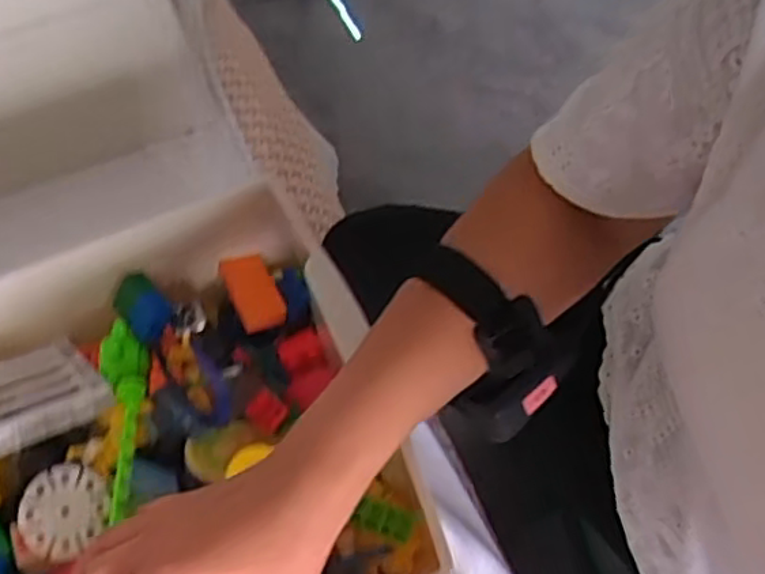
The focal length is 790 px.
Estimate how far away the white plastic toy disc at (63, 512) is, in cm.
48.5
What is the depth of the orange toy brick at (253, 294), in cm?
58.4
